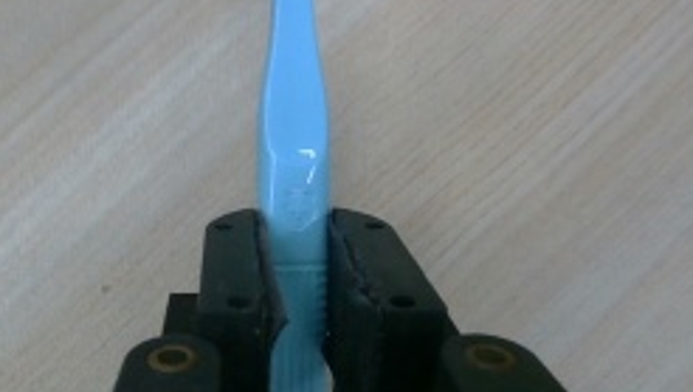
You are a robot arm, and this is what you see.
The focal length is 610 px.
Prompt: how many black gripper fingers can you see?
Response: There are two black gripper fingers.

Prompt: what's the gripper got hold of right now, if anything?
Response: It's holding a slim, shiny blue handle-like object.

Prompt: What's the distance from my viewpoint to the spot at (178,35)? Answer in centimeters.
Response: 12.9

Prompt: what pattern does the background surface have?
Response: It has a pale wood-grain pattern with diagonal streaks.

Prompt: How far into the scene is the toothbrush at (294,181), counting from the camera? Answer in centimeters.
Response: 9.6

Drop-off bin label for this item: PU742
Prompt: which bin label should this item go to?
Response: It should go to bin PU742.

